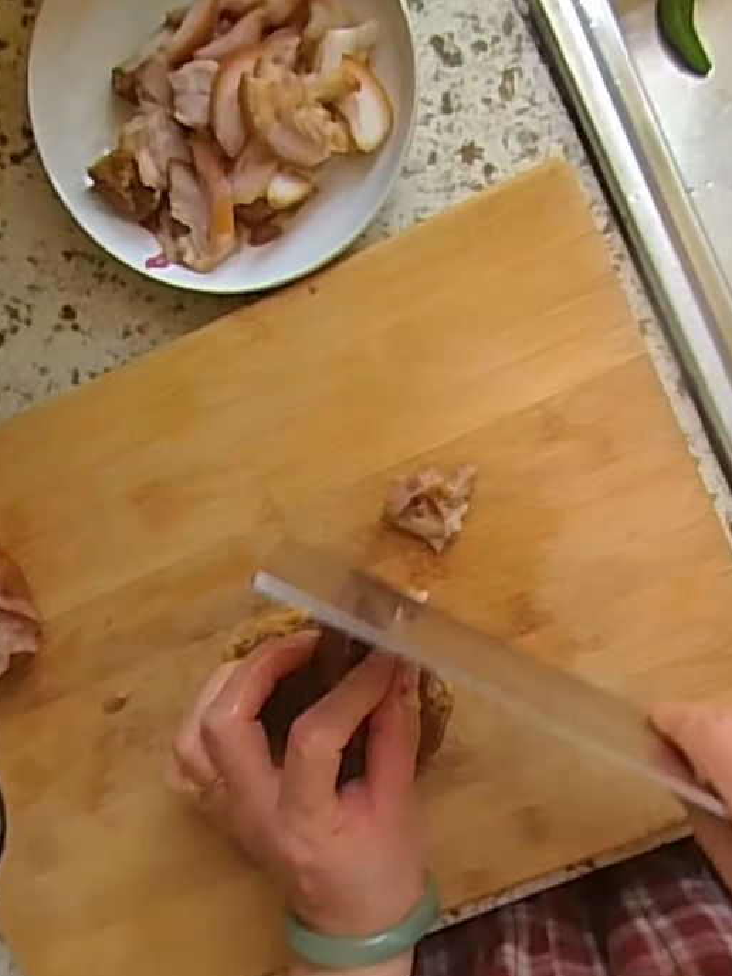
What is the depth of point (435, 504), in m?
0.382
